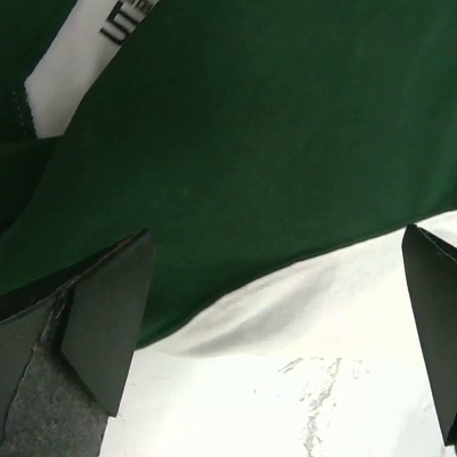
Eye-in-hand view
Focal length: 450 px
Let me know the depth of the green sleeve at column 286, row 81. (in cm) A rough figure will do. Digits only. 20
